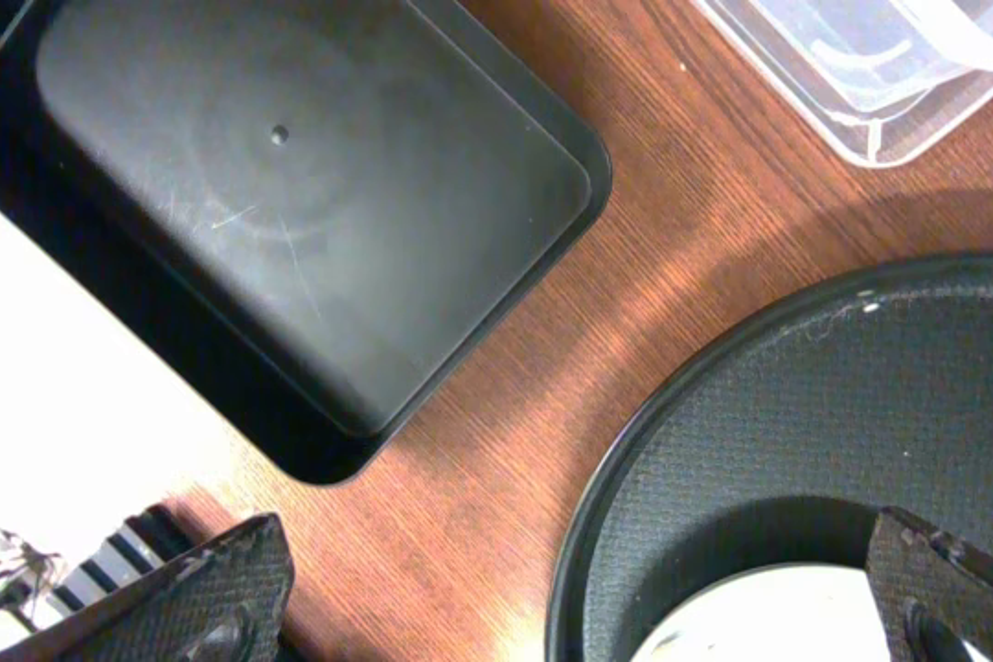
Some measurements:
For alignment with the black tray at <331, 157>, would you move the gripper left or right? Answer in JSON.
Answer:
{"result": "left"}
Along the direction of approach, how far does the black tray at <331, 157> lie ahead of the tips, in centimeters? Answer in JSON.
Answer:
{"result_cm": 20.6}
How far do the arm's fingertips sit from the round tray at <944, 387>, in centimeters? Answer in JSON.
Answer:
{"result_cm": 23.2}
